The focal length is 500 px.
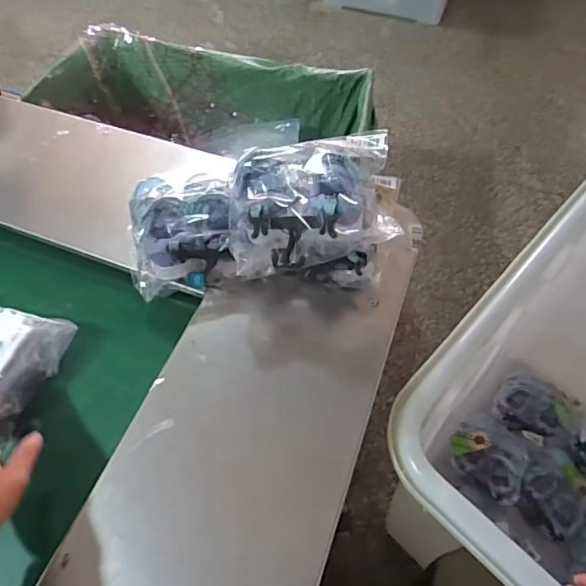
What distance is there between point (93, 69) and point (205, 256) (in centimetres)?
77.9

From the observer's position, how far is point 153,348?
639 mm

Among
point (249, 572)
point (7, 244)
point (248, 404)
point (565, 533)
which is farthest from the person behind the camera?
point (565, 533)

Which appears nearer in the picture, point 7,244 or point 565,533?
point 7,244

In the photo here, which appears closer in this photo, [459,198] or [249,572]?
[249,572]

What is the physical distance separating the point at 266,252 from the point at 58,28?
2.43m

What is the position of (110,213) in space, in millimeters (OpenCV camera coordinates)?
(-317, -140, 850)

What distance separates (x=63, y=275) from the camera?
718 mm

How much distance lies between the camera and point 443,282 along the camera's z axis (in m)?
1.57

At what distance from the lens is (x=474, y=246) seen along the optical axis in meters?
1.62

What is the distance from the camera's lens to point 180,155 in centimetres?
81.2

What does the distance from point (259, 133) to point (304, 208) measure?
24.52 inches

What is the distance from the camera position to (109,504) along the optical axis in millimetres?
520

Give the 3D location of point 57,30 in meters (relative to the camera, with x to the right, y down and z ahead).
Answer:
(-1.166, -1.302, 2.338)

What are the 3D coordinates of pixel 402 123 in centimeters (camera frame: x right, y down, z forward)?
(42.4, -65.9, 186.2)

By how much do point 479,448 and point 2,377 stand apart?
3.376 ft

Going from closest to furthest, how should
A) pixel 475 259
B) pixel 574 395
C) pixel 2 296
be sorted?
pixel 2 296, pixel 574 395, pixel 475 259

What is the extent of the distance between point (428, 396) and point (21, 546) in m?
0.47

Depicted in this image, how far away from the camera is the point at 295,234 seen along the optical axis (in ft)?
1.83

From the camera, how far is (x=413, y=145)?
1810mm

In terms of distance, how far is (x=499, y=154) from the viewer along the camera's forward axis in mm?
1755

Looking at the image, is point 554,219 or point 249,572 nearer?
point 249,572

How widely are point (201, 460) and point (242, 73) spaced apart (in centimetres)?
87.5
